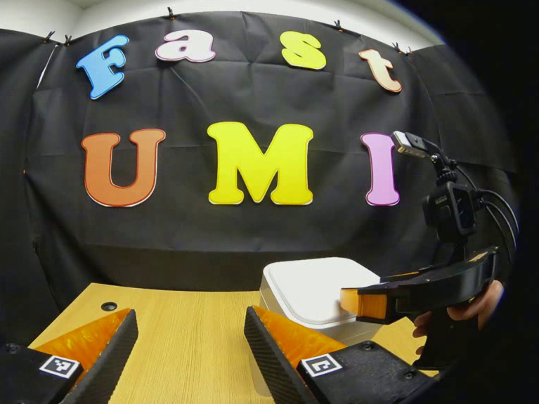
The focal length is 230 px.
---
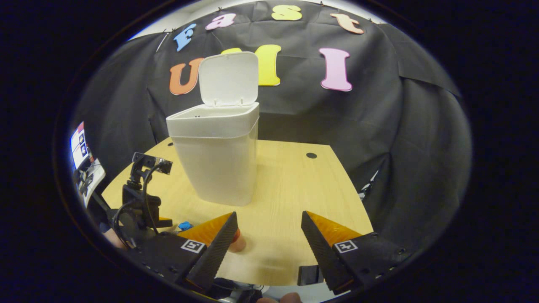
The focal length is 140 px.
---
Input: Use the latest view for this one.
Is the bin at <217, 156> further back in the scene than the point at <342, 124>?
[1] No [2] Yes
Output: 1
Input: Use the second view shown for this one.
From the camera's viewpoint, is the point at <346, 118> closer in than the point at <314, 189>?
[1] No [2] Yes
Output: 1
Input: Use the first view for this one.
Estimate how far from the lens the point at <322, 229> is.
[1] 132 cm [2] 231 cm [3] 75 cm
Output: 3
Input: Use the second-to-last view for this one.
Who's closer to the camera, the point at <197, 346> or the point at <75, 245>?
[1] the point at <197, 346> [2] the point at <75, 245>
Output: 1
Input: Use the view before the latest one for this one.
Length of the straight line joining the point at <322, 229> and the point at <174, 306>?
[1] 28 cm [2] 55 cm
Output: 2
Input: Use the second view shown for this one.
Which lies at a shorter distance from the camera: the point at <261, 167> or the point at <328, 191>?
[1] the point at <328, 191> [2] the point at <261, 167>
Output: 1
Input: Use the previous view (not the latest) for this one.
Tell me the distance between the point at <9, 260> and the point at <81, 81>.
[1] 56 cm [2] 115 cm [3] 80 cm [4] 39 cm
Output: 3
